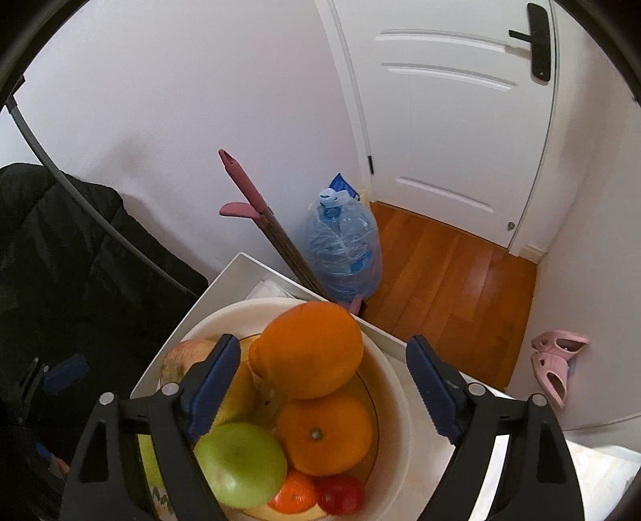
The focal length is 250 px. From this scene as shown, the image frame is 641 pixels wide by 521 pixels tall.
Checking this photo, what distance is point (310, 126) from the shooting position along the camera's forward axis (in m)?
0.776

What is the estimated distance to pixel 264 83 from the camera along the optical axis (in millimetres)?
557

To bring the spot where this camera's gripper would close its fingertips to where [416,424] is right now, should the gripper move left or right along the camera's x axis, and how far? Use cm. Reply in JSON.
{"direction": "right", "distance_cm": 6.3}

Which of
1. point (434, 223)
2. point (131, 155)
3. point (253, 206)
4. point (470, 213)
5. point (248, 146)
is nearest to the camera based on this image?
point (253, 206)

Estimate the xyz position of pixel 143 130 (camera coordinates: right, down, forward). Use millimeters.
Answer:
(-404, -326, 375)

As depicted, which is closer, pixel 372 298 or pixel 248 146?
pixel 248 146

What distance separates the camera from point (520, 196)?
69.2cm

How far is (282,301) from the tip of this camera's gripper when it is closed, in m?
0.054

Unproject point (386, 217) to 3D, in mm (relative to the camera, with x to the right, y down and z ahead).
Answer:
(337, -295, 1229)

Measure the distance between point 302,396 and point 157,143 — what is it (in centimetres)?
61.0

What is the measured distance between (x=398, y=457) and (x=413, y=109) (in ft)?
3.265

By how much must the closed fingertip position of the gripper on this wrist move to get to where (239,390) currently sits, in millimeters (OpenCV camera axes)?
(-50, 34, 2)

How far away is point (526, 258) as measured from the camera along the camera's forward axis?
87.0 centimetres

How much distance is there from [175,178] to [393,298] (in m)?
0.880

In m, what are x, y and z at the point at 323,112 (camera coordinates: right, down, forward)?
(0.006, -0.613, 0.787)

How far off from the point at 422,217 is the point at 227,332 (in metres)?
1.209

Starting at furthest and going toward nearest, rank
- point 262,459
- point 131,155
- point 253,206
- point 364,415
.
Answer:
point 131,155 > point 253,206 > point 364,415 > point 262,459

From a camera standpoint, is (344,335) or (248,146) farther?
(248,146)

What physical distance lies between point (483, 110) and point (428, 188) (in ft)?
1.587

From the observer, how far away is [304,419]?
0.113 m

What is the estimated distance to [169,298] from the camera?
0.438 metres

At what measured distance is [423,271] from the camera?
3.296ft

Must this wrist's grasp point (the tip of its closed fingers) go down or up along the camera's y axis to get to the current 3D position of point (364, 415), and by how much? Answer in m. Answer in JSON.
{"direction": "down", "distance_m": 0.041}

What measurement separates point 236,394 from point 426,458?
13.1 cm

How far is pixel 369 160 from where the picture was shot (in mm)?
1079

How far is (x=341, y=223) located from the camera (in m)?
0.725

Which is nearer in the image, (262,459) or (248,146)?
(262,459)
